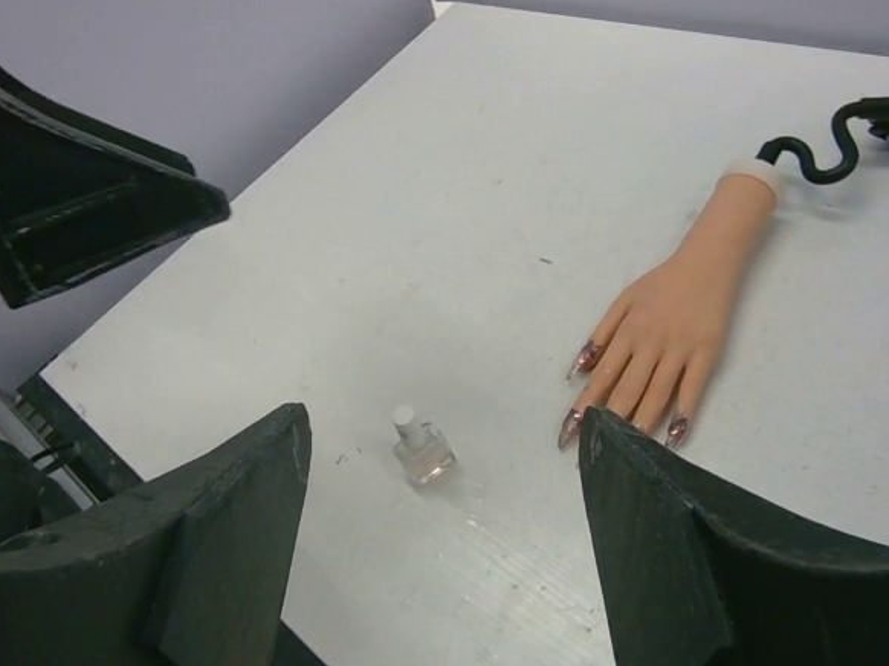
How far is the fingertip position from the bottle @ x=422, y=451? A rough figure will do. 32 cm
